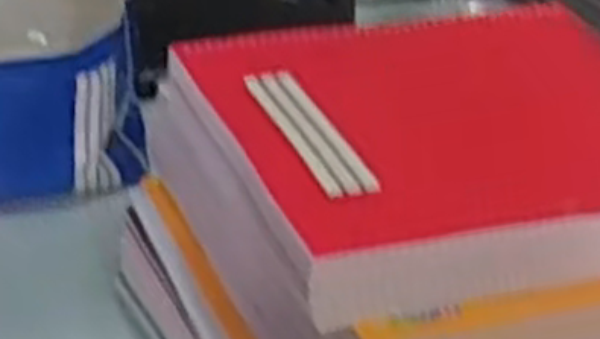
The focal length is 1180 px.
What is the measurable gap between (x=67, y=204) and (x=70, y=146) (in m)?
0.045

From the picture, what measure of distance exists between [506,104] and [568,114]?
0.033 metres

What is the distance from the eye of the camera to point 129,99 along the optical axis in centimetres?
73.9

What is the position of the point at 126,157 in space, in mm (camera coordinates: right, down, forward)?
(-111, -8, 751)

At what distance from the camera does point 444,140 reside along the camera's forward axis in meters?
0.653

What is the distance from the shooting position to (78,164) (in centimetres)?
72.3

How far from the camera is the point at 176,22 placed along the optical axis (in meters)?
0.868

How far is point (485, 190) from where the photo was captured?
65.6 centimetres

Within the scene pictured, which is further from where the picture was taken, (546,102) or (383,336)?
(546,102)

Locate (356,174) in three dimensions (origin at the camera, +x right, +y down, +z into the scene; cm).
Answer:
(2.5, 0.2, 53.5)

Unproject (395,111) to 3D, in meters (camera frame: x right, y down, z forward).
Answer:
(0.052, -0.032, 0.653)

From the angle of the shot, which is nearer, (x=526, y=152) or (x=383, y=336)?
(x=383, y=336)

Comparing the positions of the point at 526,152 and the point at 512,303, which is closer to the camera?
the point at 512,303

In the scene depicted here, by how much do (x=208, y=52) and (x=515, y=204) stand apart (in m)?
0.188

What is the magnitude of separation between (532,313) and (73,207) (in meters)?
0.314

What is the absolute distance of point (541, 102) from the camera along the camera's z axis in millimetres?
649

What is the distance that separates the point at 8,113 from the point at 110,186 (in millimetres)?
91

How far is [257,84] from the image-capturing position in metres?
0.592

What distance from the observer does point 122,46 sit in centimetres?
70.8

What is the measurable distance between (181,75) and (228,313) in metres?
0.126

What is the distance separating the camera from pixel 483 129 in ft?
2.159
